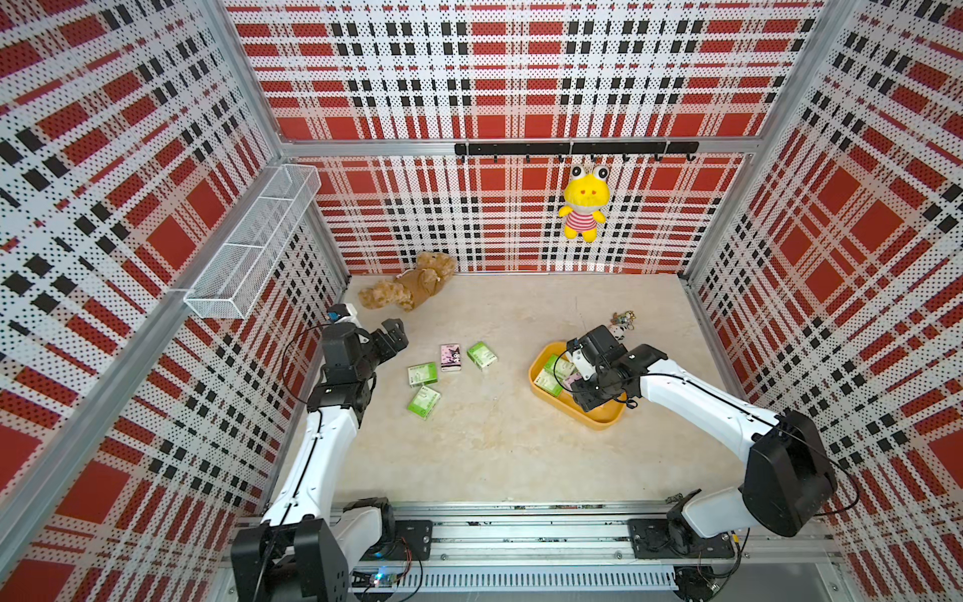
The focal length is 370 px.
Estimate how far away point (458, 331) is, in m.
1.110
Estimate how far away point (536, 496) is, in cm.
81.3
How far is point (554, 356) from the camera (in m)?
1.001
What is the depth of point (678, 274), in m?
1.254
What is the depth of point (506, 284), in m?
1.217
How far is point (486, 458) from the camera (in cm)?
86.2
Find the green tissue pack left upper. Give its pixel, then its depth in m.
(424, 373), 0.973 m
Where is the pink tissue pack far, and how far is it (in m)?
(450, 354), 1.012 m
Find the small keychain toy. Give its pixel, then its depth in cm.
(628, 317), 110.5 cm
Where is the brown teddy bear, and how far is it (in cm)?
(432, 271), 106.9 cm
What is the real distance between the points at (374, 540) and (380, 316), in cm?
63.9
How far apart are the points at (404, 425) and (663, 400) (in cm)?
63.3
